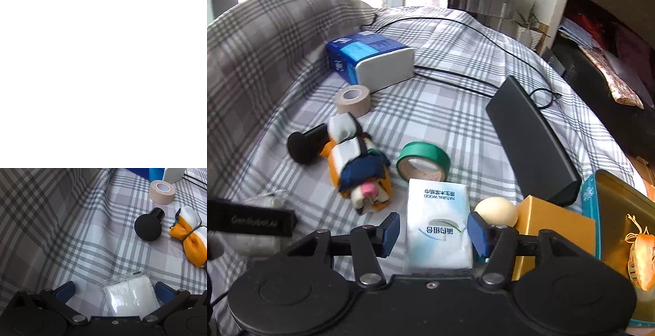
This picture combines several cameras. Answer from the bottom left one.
| camera-nearest of the black sponge puff seen at (148, 227) and point (200, 176) | The black sponge puff seen at (148, 227) |
| point (133, 227) depth value | 17.6 centimetres |
| point (152, 168) range from camera | 19.0 centimetres |
